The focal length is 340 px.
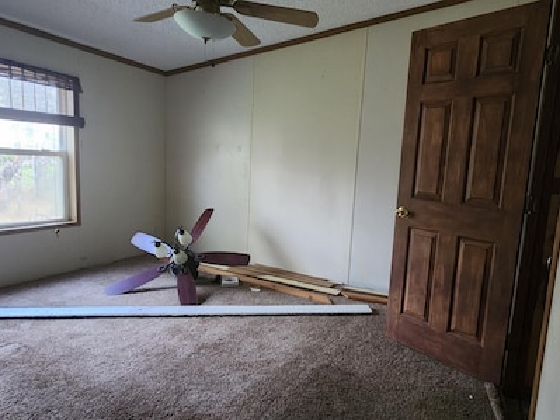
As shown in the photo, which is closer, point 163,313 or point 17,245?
point 163,313

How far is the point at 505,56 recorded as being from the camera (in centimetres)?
166

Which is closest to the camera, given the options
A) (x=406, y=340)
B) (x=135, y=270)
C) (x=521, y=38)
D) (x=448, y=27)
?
(x=521, y=38)

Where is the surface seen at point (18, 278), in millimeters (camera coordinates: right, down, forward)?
(-2514, 676, 3642)

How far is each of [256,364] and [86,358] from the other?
1042 millimetres

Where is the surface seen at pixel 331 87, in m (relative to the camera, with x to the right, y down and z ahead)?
(0.53, -1.19, 3.25)

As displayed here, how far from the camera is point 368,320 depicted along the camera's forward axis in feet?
8.62

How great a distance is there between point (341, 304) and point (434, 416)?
1390 millimetres

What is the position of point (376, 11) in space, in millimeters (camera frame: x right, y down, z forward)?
(829, -1661, 2742)

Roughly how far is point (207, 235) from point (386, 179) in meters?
2.53

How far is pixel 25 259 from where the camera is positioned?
12.1 ft

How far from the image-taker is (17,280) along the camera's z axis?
3.63 metres

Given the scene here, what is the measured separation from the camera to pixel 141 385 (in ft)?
6.39

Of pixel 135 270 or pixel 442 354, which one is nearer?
pixel 442 354

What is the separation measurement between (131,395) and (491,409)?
1.88 meters

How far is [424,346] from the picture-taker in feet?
6.90

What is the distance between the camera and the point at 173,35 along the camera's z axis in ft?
11.4

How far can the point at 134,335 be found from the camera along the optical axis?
2.52m

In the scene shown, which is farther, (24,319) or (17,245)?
(17,245)

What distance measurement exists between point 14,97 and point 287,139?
256 cm

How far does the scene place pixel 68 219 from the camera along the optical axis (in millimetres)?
4082

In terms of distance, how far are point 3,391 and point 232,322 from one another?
131 cm

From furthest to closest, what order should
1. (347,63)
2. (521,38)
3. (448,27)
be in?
(347,63) > (448,27) > (521,38)
